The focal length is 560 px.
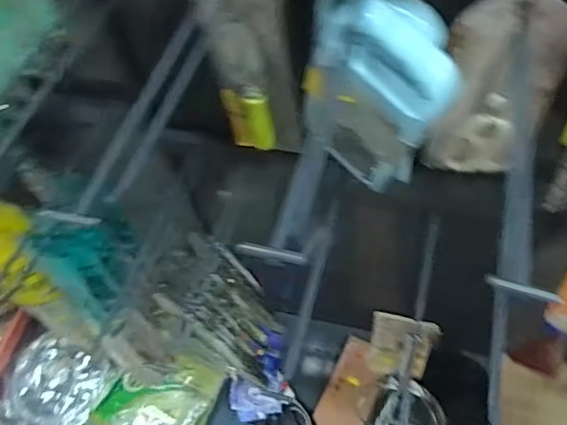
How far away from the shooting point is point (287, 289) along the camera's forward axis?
4.758 feet

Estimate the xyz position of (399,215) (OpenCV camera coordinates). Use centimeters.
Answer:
(30.5, 0.8, 147.2)

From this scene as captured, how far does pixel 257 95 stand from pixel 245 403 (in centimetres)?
87.6

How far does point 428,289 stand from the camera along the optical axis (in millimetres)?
1233

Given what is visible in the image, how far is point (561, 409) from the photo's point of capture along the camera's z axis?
3.862ft

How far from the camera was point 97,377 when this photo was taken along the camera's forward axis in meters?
1.39

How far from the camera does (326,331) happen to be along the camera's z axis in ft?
5.07

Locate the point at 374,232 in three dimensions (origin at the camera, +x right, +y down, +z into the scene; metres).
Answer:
(0.243, 0.052, 1.492)

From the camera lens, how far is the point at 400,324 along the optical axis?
70.7 centimetres

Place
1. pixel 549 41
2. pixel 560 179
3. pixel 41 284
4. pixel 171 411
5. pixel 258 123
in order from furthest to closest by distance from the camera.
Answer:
pixel 171 411, pixel 41 284, pixel 560 179, pixel 258 123, pixel 549 41

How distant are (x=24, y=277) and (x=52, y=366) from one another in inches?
25.48

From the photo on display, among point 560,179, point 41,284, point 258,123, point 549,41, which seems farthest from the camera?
point 41,284

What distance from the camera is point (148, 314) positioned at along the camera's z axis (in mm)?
1078

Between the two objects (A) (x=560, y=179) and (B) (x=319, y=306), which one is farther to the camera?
(B) (x=319, y=306)

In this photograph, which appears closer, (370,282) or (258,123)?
(258,123)

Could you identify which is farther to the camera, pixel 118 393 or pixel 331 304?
pixel 331 304

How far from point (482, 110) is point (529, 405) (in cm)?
85.5

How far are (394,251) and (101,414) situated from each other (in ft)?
2.67

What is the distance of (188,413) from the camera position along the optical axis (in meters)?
1.30

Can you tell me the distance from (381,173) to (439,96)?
191 millimetres

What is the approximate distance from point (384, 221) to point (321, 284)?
0.23 meters

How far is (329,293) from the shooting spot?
1.52 meters

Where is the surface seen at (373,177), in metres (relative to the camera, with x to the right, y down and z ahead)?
(0.108, -0.042, 0.669)
